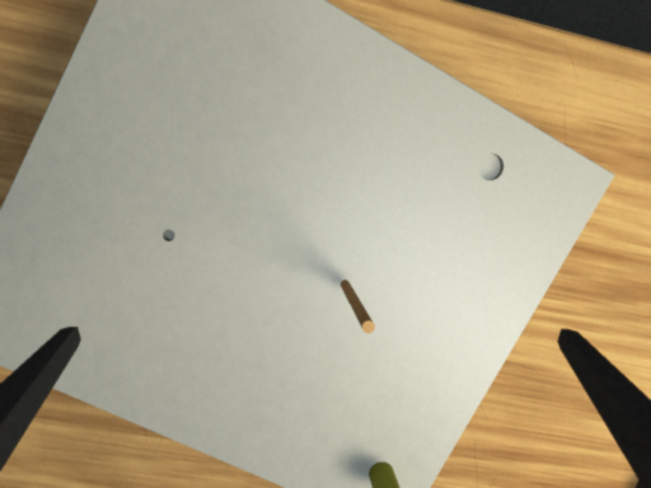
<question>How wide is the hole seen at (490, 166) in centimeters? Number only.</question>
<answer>1.2</answer>
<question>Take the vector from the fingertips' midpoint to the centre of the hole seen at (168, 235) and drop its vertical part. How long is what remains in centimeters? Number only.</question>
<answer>5.5</answer>
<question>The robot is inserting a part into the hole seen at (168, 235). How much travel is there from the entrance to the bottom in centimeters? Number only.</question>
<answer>0.5</answer>
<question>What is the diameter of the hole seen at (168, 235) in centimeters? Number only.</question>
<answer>0.5</answer>
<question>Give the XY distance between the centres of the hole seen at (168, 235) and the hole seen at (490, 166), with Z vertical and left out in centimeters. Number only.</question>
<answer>13.7</answer>
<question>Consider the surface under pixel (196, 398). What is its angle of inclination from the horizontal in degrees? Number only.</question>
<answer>0</answer>
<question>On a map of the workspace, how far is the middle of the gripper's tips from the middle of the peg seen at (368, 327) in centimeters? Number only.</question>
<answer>2.2</answer>
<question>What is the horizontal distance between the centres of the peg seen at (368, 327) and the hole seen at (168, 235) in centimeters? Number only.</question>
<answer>7.6</answer>
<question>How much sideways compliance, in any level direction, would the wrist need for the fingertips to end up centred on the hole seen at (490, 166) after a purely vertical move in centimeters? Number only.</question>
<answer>8.8</answer>
